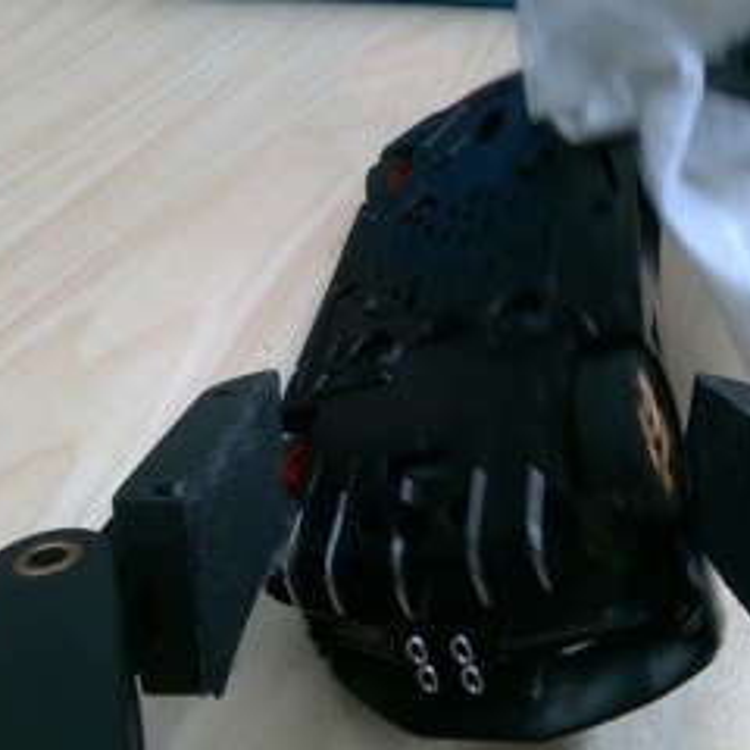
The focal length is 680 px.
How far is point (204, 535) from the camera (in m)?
0.068
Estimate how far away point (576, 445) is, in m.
0.079
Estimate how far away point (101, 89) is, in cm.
22.0
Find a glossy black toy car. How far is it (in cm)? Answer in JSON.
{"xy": [492, 573], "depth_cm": 7.6}
